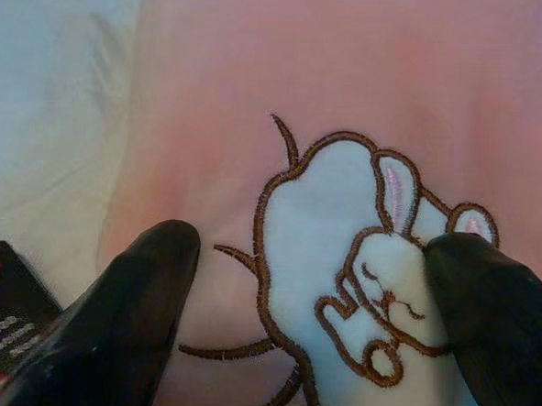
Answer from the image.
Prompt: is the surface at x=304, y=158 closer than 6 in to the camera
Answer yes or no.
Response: Yes

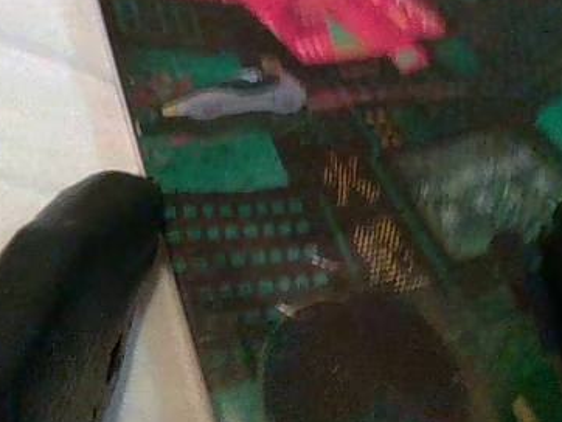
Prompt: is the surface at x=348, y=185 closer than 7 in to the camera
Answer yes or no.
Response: Yes

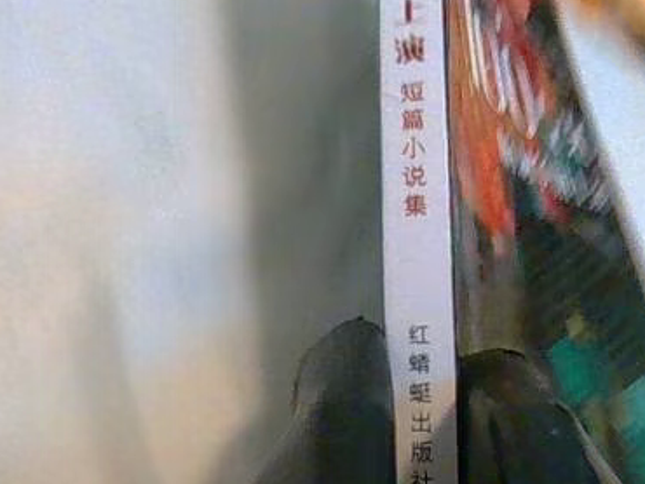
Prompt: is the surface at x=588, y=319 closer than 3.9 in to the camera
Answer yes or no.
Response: No

